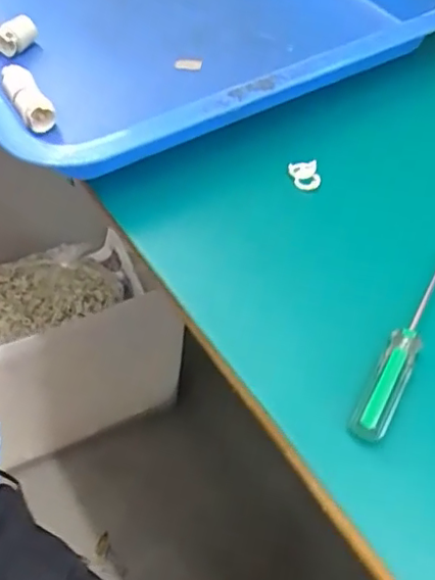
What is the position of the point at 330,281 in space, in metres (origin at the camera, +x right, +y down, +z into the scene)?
(0.116, -0.009, 0.632)

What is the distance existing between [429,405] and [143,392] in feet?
1.555

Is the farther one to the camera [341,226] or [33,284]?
[33,284]

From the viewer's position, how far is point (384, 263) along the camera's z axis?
0.594 metres

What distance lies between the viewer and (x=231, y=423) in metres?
1.024

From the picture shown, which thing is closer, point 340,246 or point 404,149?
point 404,149

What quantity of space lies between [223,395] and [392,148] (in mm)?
632

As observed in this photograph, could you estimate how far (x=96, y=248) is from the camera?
4.189 feet

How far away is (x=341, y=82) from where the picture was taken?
423 millimetres

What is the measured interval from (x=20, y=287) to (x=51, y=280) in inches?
2.25

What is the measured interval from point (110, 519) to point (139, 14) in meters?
0.785

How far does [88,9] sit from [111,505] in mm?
774

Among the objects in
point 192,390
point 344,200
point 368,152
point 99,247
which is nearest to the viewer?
point 368,152

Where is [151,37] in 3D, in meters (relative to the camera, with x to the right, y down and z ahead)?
(-0.055, -0.213, 0.506)

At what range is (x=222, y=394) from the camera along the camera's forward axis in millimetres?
1037

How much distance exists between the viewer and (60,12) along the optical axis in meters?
0.534

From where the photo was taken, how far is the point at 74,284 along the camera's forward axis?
1122 mm

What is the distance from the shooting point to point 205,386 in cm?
105.1

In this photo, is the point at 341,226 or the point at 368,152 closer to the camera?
the point at 368,152

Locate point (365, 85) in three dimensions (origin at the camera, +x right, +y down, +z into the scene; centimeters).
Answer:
(10.5, -14.7, 43.8)

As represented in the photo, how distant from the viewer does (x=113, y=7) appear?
0.498m

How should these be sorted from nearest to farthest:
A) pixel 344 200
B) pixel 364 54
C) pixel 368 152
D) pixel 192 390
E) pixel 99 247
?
pixel 364 54 < pixel 368 152 < pixel 344 200 < pixel 192 390 < pixel 99 247

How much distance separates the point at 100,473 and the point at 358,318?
1.957 ft
